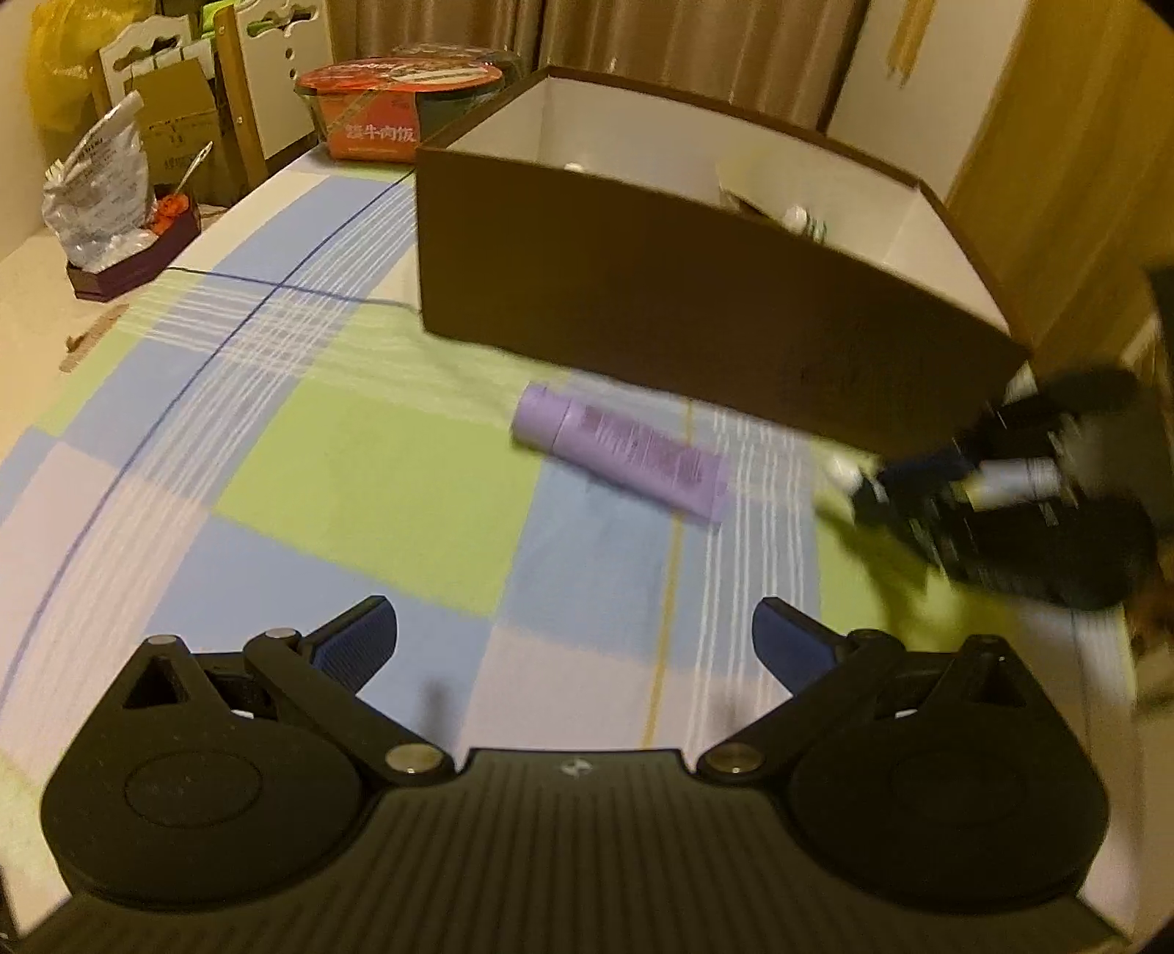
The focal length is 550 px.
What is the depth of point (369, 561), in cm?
22.0
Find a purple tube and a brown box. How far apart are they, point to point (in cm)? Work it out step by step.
Purple tube: at (617, 448), depth ≈ 25.4 cm
Brown box: at (874, 339), depth ≈ 24.2 cm
Difference across the image ≈ 14.3 cm
Depth difference = 25.4 - 24.2 = 1.2 cm
Total distance = sqrt(difference across the image^2 + depth difference^2) = sqrt(14.3^2 + 1.2^2) = 14.4 cm
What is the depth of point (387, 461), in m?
0.252
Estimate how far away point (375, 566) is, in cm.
21.9
